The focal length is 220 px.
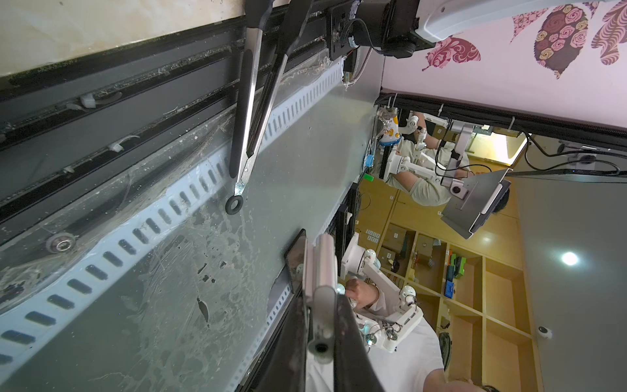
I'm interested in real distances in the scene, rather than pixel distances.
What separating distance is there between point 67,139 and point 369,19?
0.426m

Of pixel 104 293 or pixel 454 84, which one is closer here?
pixel 104 293

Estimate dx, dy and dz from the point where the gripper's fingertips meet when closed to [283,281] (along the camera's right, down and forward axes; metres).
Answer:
(-0.071, 0.140, 0.381)

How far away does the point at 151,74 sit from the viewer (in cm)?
15.6

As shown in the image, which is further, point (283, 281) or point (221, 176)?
point (283, 281)

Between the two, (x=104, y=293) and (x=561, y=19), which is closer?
(x=104, y=293)

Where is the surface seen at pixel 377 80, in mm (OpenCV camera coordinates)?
(191, -314, 686)

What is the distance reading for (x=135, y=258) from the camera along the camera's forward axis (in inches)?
7.12

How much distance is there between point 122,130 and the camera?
150mm

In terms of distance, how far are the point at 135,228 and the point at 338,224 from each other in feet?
2.144

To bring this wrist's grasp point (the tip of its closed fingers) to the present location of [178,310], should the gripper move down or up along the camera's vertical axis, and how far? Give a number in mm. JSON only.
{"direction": "down", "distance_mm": 74}

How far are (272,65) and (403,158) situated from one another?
1.203 meters

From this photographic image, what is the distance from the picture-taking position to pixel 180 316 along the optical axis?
0.244 m

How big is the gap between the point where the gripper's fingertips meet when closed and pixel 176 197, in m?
0.168

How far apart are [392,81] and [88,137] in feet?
2.568

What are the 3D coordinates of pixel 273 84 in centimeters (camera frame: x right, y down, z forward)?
(-4.8, -11.1, 24.9)

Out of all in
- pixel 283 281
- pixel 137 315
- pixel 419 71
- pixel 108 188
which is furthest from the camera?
pixel 419 71

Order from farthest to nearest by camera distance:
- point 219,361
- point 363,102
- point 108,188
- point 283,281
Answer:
1. point 363,102
2. point 283,281
3. point 219,361
4. point 108,188

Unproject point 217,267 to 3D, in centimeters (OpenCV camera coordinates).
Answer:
(-12.3, 9.3, 27.5)

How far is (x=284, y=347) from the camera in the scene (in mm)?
66

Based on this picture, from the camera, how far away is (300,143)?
14.67 inches

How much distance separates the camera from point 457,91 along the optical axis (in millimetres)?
661

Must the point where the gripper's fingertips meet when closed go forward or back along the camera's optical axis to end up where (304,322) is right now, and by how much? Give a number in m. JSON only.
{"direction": "back", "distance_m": 0.019}

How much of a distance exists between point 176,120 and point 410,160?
1332 mm

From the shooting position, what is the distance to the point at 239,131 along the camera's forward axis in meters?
0.225

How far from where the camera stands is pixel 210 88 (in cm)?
19.8

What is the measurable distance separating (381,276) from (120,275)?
87.2 centimetres
